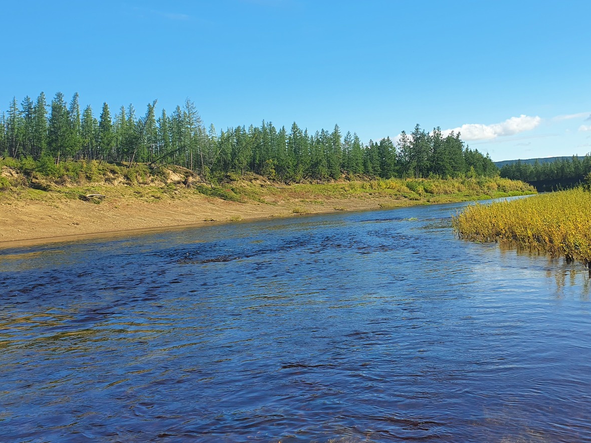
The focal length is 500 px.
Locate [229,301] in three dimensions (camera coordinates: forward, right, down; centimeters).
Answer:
(1587, -210, 255)

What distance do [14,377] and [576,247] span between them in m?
19.3

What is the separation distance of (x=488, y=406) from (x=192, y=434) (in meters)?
3.95

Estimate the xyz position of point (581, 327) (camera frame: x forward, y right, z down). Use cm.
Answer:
(1029, 586, 219)

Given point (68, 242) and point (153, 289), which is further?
point (68, 242)

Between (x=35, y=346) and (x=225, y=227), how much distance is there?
46.9 metres

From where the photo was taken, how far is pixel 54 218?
55460mm

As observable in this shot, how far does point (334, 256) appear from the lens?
1048 inches

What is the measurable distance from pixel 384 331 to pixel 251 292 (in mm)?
7103

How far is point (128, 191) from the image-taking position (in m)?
75.3

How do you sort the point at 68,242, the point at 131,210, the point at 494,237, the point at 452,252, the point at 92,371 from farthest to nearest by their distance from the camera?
the point at 131,210 > the point at 68,242 > the point at 494,237 > the point at 452,252 > the point at 92,371

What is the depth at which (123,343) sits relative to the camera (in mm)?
11210

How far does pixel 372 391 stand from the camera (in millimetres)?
7604

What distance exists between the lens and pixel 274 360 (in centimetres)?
949

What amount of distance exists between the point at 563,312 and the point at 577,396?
5292mm

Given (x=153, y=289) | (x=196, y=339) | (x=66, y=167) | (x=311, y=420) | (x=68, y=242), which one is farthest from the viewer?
(x=66, y=167)

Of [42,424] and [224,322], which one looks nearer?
[42,424]

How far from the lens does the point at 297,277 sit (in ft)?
66.4

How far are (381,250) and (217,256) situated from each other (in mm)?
9417

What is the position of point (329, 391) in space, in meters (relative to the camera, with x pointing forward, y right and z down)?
(7.72, 0.52, 2.62)

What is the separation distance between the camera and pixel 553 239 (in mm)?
22061

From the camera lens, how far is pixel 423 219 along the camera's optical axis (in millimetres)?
55324

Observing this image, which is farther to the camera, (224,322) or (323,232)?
(323,232)
